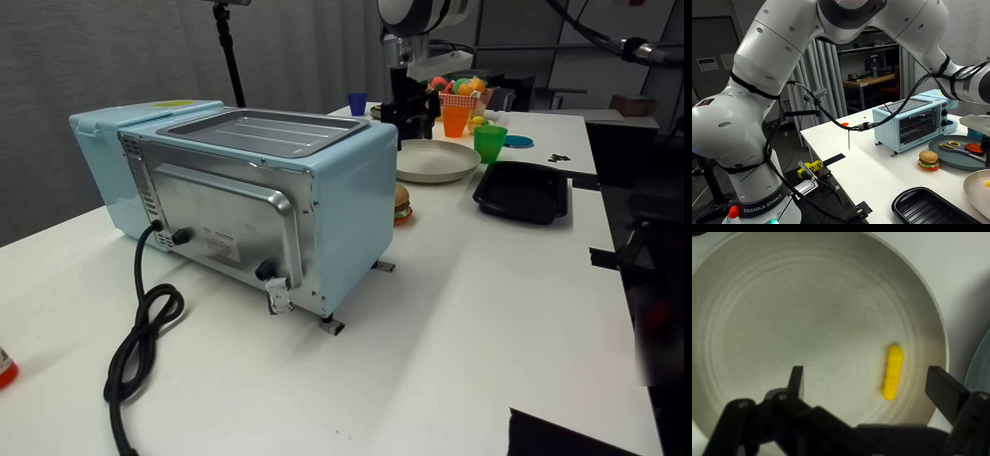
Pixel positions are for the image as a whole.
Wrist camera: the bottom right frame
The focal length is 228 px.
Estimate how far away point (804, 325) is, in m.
0.226
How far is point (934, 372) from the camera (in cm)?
14.9
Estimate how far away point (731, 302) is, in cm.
22.5
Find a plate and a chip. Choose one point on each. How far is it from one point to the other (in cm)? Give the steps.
Plate: at (812, 309), depth ≈ 22.1 cm
Chip: at (892, 372), depth ≈ 21.8 cm
Offset in the image plane ≈ 9.8 cm
Depth offset = 22.1 - 21.8 = 0.3 cm
Straight-line distance = sqrt(offset in the image plane^2 + depth offset^2) = sqrt(9.8^2 + 0.3^2) = 9.8 cm
